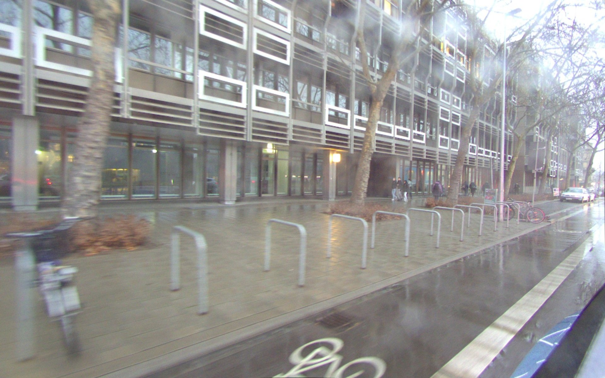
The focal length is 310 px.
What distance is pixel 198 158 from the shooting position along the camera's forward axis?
17510mm

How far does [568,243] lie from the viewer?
841 centimetres

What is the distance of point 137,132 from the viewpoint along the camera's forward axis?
1468cm

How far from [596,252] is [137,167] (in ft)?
88.4

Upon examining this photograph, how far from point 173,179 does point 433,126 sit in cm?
2311

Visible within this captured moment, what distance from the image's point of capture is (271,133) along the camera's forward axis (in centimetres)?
1623

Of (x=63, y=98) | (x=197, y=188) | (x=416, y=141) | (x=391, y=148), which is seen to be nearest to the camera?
(x=63, y=98)

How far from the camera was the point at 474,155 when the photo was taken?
33.4 meters

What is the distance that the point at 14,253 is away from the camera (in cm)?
528

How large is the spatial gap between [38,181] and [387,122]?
1914 centimetres

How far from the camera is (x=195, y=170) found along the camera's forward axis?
17.4m

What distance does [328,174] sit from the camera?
20.2 metres

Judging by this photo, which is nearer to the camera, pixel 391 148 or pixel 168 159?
pixel 168 159

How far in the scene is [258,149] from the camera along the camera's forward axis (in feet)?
64.7

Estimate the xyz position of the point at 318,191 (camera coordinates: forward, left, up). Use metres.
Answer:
(23.64, -1.53, -0.45)

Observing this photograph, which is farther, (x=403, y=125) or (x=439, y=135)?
(x=439, y=135)

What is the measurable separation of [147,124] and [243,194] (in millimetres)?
7820

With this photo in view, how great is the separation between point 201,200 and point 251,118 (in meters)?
4.70

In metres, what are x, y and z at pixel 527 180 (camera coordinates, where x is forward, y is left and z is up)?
(43.41, -31.72, 0.68)

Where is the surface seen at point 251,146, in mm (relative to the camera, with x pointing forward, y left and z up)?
(19361, 2929, 2319)

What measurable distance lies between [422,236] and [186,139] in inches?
500

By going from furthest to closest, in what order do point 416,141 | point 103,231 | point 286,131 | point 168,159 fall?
point 416,141 → point 168,159 → point 286,131 → point 103,231

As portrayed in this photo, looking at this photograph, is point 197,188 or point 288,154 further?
point 288,154
